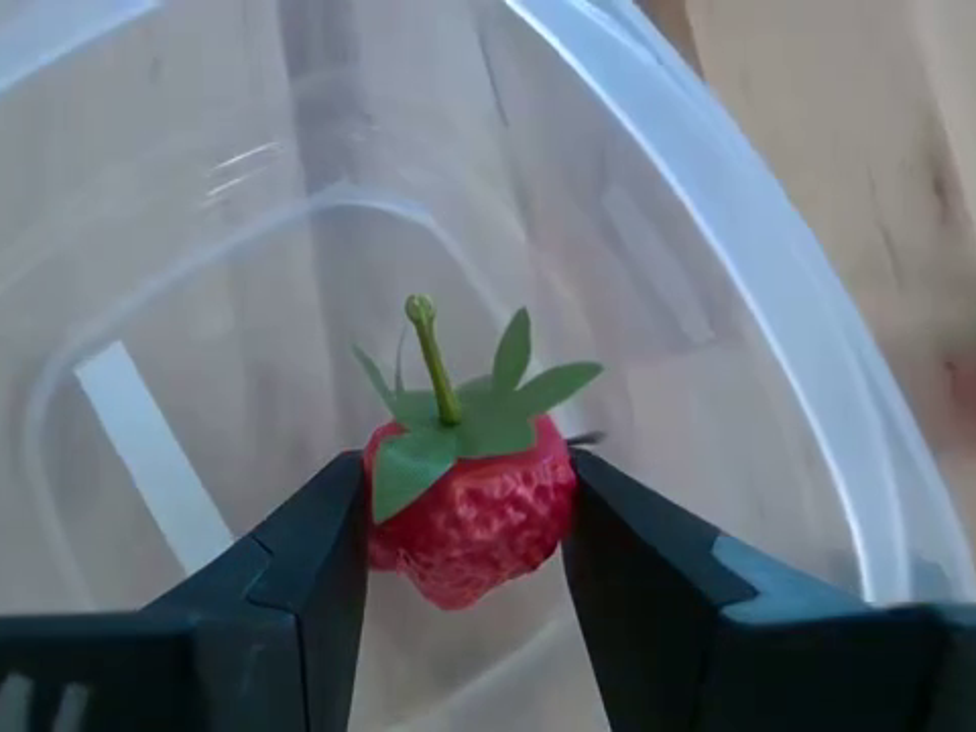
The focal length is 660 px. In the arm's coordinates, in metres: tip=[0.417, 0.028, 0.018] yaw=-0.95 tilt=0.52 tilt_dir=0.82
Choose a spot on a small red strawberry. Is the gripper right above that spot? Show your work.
Small red strawberry: pixel (472, 511)
Spot straight below the gripper: (475, 481)
Error right in the picture ≈ 0.000 m
Error up in the picture ≈ -0.004 m
Picture right, in the arm's axes = (cos(yaw), sin(yaw)) = (cos(-0.95), sin(-0.95)) = (0.582, -0.813)
Picture up, in the arm's axes = (-sin(yaw), cos(yaw)) = (0.813, 0.582)
Move = error right × picture right + error up × picture up = 0.000 × (0.582, -0.813) + (-0.004) × (0.813, 0.582) = (-0.003, -0.002) m
Goal = tip + move = (0.417, 0.028) + (-0.003, -0.002) = (0.414, 0.026) m
Length of the move = √((-0.003)² + (-0.002)²) = 0.004 m
Lined up (within 0.02 m)? 0.004 < 0.02, so yes
